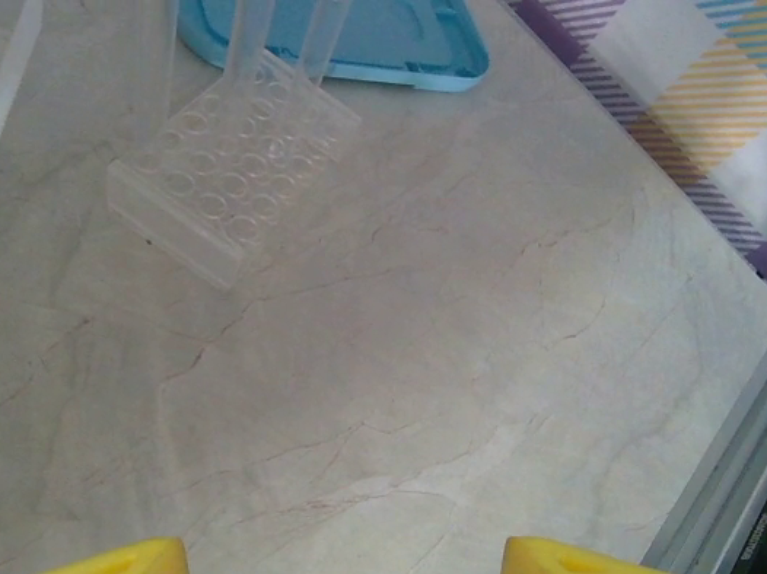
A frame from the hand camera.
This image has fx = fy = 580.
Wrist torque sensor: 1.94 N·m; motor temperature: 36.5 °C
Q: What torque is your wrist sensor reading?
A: My wrist torque sensor is reading 1.94 N·m.
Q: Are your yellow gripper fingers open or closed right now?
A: My gripper is open, with the fingers apart.
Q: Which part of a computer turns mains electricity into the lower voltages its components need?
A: The power supply unit
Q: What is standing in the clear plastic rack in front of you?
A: Clear tubes are standing in the rack.
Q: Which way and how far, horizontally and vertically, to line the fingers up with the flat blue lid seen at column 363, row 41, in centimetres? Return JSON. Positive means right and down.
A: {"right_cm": 2, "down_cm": -9}
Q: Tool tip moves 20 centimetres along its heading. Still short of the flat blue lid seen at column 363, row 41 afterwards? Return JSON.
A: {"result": true}
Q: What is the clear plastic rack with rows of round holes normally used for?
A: Holding test tubes upright
